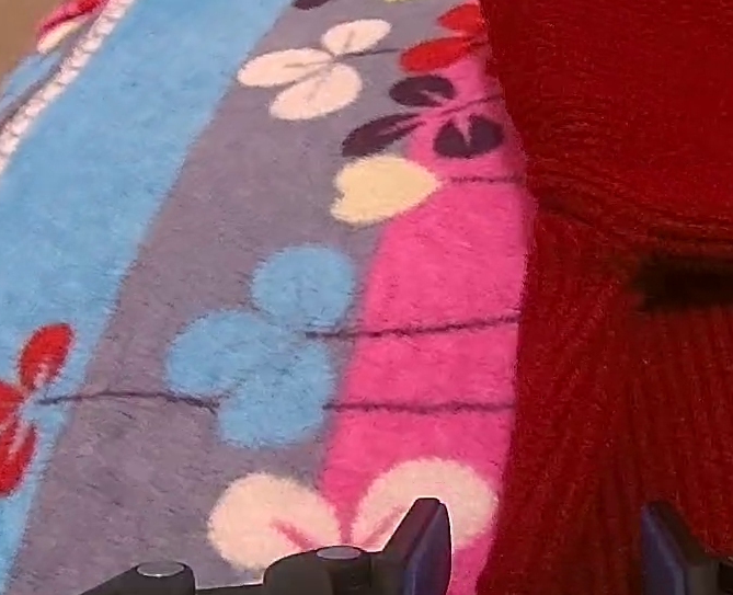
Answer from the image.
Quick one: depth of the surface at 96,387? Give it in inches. about 10.3 in
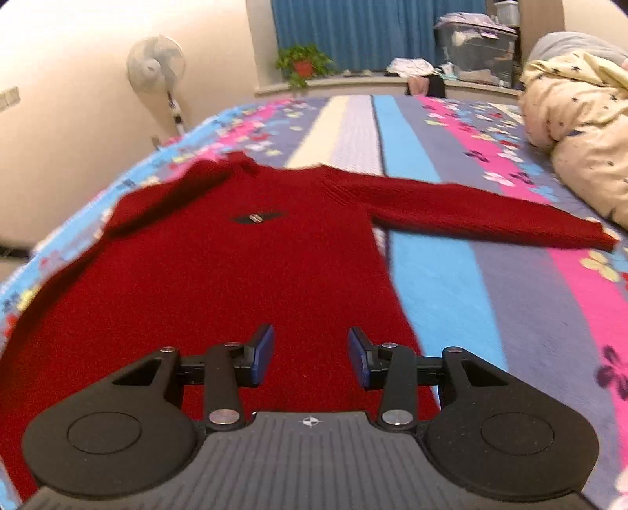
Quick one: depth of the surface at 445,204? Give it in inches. about 14.4 in
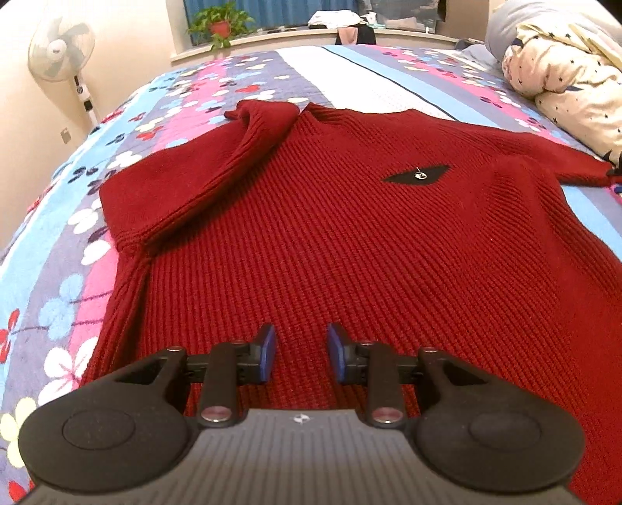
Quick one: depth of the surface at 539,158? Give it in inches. about 11.2 in
